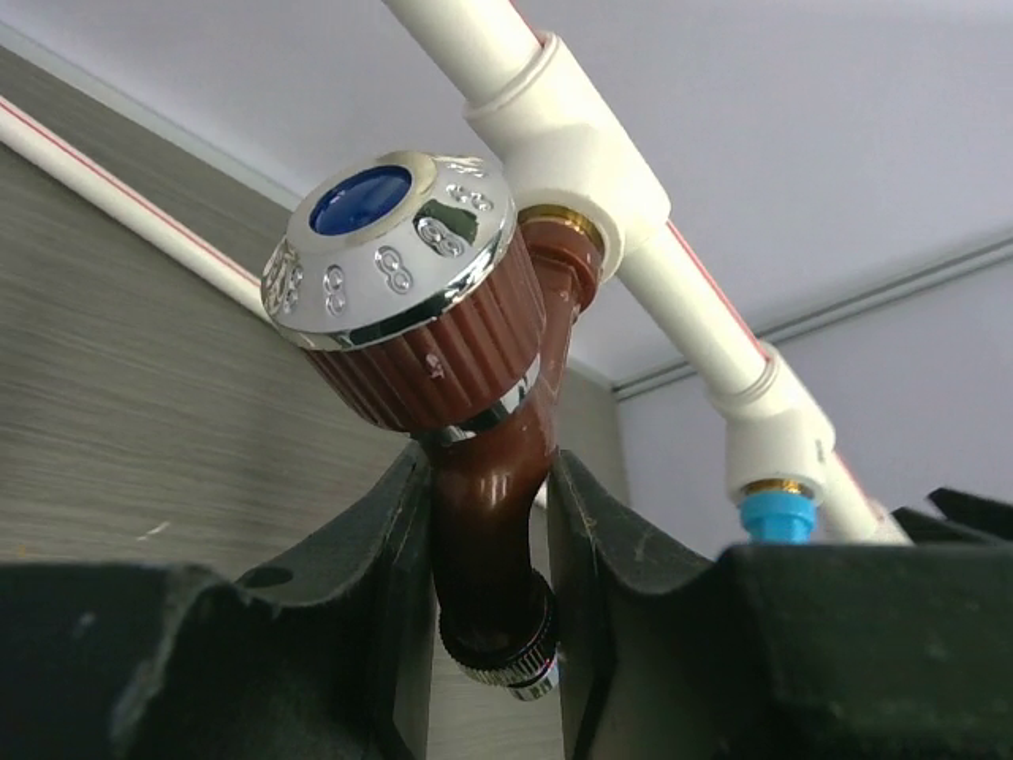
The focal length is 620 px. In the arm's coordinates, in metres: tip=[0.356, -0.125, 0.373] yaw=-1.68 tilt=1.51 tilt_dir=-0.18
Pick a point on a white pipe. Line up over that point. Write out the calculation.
White pipe: pixel (198, 262)
Where the gripper would land: (12, 657)
Offset right in the picture ≈ 0.011 m
Offset up in the picture ≈ 0.296 m
Picture right, in the arm's axes = (cos(yaw), sin(yaw)) = (cos(-1.68), sin(-1.68)) = (-0.109, -0.994)
Picture up, in the arm's axes = (-sin(yaw), cos(yaw)) = (0.994, -0.109)
Move = offset right * picture right + offset up * picture up = 0.011 * (-0.109, -0.994) + 0.296 * (0.994, -0.109) = (0.293, -0.043) m
Target = tip + move = (0.356, -0.125) + (0.293, -0.043) = (0.649, -0.168) m
Length of the move = sqrt(0.293^2 + (-0.043)^2) = 0.296 m
Lined up before moving (within 0.02 m)? 0.296 >= 0.02, so no
